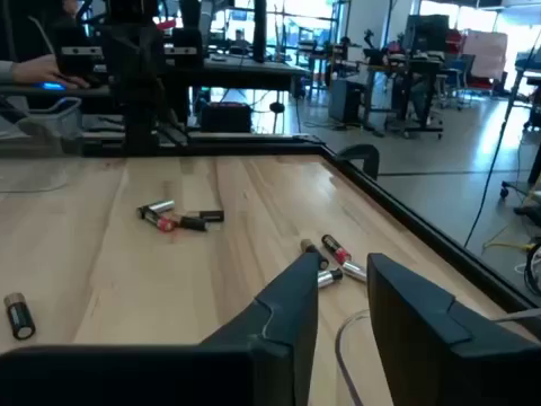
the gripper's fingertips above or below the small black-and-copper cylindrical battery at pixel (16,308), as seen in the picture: above
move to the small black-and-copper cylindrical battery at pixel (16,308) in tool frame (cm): left: 24.1, down: 12.4, forward: 14.7
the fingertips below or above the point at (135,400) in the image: above
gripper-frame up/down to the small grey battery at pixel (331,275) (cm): down: 14.5
